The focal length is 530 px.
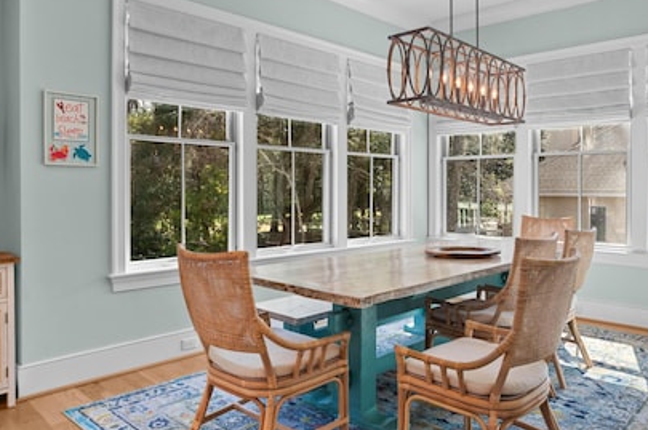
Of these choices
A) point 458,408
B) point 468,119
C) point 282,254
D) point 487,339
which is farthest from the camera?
point 282,254

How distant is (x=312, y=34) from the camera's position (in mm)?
4853

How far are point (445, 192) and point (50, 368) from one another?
175 inches

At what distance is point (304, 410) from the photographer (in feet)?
9.88

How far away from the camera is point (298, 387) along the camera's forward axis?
2.29 meters

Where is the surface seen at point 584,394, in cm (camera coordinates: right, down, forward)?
(158, 108, 324)

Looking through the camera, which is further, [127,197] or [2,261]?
[127,197]

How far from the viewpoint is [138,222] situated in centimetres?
386

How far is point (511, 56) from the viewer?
5450 mm

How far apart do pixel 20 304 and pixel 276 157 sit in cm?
226

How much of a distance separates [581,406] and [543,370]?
3.61 ft

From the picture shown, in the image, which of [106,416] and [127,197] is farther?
[127,197]

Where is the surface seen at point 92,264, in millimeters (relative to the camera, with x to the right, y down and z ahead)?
(-1535, 324, 3557)

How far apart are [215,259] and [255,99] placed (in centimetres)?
251

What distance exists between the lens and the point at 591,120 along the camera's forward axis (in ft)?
16.1

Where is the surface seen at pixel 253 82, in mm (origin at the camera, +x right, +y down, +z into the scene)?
(-582, -1104, 4345)

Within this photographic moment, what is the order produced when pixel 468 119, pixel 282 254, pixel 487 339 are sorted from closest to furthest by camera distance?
1. pixel 487 339
2. pixel 468 119
3. pixel 282 254

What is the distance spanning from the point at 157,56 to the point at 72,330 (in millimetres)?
1932

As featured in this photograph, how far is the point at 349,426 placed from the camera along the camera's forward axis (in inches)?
111

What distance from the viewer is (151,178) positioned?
3.90m

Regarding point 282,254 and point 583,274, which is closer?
point 583,274

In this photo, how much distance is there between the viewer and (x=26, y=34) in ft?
10.5

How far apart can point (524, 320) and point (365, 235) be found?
376 centimetres
